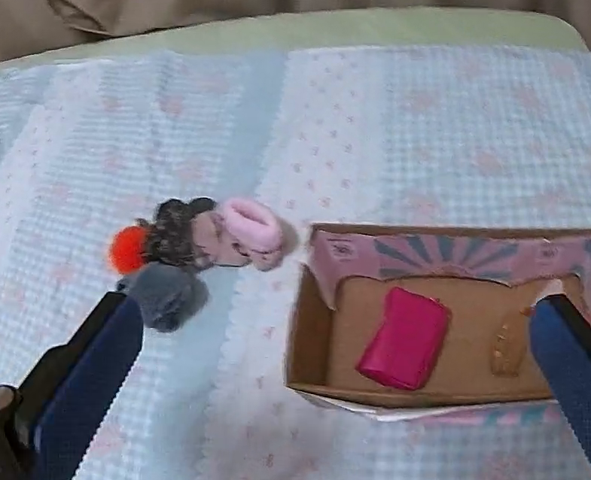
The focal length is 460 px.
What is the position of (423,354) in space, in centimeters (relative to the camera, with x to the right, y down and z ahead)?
(12.5, 11.8, 44.3)

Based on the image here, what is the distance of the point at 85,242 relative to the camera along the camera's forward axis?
0.659 metres

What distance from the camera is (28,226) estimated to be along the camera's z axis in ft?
2.304

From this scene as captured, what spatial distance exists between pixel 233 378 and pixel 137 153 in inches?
16.45

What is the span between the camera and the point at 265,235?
0.545 meters

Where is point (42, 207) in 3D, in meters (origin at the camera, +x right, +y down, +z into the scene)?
(-0.441, -0.042, 0.719)

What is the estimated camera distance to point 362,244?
48.2cm

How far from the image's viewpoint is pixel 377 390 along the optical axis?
462 millimetres

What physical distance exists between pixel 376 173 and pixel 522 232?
9.66 inches

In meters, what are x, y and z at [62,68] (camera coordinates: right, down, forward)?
(-0.562, -0.382, 0.939)

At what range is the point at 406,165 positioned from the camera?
61.3 centimetres

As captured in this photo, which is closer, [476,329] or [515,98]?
[476,329]

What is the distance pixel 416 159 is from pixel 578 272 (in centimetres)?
26.9

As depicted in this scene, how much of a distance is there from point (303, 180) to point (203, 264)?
179mm

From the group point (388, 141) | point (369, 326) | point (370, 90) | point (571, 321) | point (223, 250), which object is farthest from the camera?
point (370, 90)

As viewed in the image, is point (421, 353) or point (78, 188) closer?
point (421, 353)

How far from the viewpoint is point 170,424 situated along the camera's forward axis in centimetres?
49.7

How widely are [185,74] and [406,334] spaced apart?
24.78 inches

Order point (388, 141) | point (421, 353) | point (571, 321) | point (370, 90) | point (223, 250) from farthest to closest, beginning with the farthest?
point (370, 90)
point (388, 141)
point (223, 250)
point (421, 353)
point (571, 321)

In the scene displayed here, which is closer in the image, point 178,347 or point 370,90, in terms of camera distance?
point 178,347

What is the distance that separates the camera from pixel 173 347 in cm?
54.9

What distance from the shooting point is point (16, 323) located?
1.987 feet

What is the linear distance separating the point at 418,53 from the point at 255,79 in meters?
0.289
